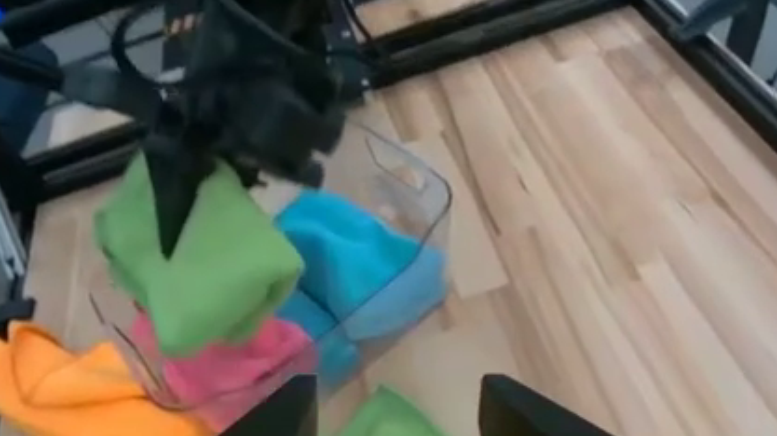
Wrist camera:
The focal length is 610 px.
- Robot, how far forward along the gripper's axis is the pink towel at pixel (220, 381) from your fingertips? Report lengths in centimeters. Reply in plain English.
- Close to 27 cm.
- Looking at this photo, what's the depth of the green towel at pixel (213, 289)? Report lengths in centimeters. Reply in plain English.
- 37 cm, roughly.
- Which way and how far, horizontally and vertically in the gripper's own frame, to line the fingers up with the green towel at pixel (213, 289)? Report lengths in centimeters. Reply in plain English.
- You'd move 9 cm left and 7 cm down.
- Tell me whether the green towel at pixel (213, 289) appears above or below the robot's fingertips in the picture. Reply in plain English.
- In the picture, the green towel at pixel (213, 289) is above the robot's fingertips.
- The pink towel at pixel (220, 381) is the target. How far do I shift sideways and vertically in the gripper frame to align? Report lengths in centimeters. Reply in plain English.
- Move the gripper 10 cm left and 14 cm down.
